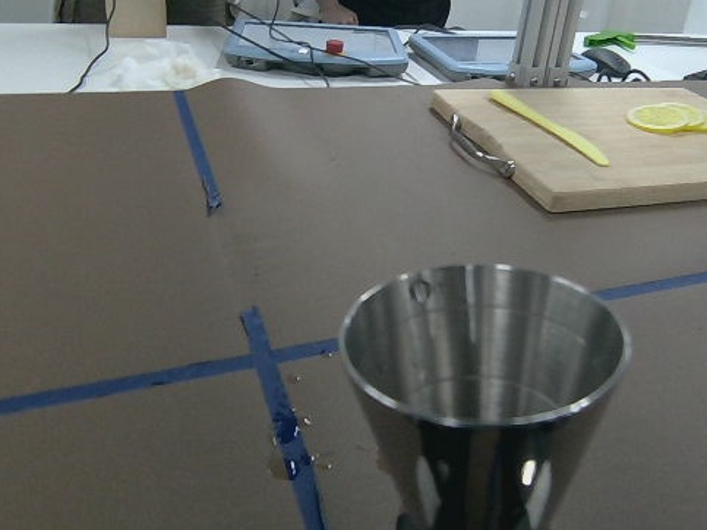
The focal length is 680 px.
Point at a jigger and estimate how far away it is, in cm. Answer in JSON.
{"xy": [483, 368], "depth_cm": 21.7}
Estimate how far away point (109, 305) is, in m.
0.352
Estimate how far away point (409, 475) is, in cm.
17.4
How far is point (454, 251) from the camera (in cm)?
44.1
